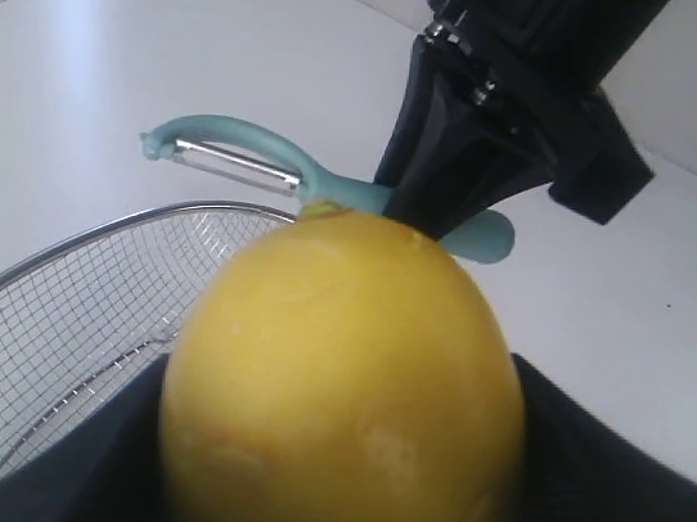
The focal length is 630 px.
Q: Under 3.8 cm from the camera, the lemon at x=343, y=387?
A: no
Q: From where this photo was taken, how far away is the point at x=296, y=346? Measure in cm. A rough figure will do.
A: 8 cm
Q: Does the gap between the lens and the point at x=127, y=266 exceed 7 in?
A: yes
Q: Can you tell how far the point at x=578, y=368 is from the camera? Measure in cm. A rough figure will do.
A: 45 cm
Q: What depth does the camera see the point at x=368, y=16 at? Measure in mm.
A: 746 mm
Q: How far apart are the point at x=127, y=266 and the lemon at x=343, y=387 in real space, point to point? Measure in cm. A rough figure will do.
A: 31 cm
